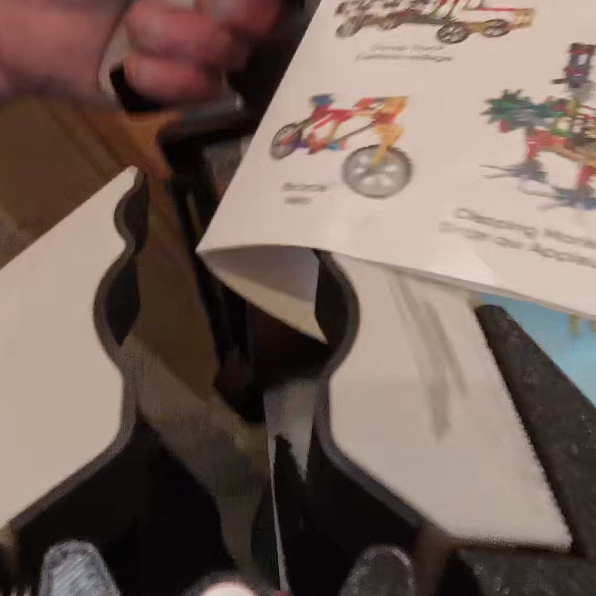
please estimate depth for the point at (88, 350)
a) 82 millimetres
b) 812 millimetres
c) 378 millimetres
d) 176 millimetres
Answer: a)
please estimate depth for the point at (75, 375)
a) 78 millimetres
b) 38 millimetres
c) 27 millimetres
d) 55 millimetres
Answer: a)
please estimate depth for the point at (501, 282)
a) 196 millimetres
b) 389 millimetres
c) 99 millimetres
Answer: c)
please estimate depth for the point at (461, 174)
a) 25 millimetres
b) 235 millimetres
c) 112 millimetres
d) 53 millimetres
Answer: c)
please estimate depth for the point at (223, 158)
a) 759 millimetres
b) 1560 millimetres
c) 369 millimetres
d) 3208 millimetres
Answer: c)
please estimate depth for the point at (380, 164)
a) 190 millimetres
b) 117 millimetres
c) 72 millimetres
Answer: b)
